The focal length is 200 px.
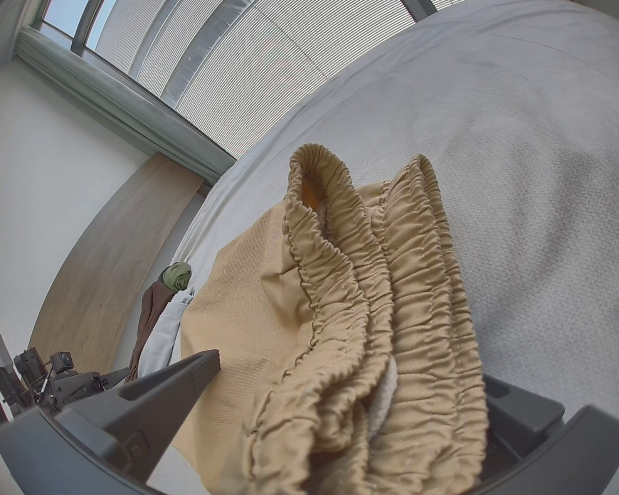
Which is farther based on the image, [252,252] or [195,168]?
[195,168]

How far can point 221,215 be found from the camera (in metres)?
0.53

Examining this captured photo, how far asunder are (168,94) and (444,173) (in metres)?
1.54

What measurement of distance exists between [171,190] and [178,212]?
0.16 m

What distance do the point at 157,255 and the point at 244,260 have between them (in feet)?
3.33

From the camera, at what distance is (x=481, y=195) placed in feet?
0.28

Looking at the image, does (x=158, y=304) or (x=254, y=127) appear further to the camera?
(x=254, y=127)

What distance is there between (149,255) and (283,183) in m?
0.95

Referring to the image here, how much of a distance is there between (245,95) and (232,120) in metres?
0.18

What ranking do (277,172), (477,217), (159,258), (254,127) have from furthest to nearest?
(254,127) → (159,258) → (277,172) → (477,217)

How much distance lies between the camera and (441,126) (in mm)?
128

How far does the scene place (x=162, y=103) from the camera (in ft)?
3.05

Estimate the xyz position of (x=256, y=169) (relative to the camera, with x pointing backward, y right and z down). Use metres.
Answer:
(-0.509, -0.143, -0.209)

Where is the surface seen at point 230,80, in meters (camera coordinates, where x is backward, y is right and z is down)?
(-0.861, -0.432, -0.913)

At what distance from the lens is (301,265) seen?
0.293ft

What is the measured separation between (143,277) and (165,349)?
0.69 m

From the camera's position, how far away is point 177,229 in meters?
1.01

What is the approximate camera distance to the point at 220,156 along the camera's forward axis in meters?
1.15

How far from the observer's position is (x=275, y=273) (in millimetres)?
116

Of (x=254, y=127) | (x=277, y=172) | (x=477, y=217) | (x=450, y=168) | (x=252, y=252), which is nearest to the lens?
(x=477, y=217)

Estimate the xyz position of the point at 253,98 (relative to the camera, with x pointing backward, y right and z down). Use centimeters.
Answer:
(-94.3, -31.4, -83.4)

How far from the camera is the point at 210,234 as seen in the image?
0.52m

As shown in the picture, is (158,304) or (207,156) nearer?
(158,304)
